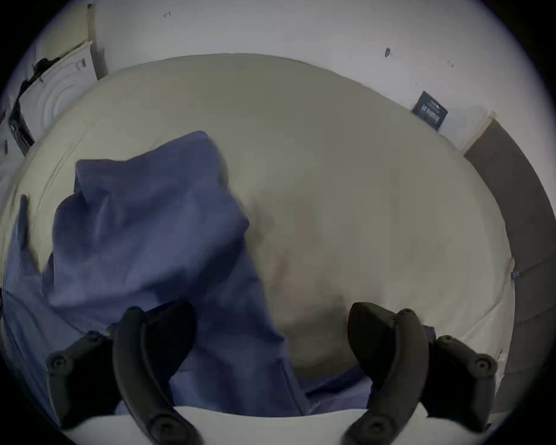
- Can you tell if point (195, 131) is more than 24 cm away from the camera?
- nope
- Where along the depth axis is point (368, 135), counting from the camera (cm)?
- 20.4 cm
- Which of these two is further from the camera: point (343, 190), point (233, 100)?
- point (233, 100)
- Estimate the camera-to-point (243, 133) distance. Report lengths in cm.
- 14.9 cm
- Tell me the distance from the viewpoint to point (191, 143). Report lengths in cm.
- 13.3 cm
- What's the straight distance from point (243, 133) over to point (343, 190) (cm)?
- 10.8 cm
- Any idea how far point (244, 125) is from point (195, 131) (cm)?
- 4.9 cm
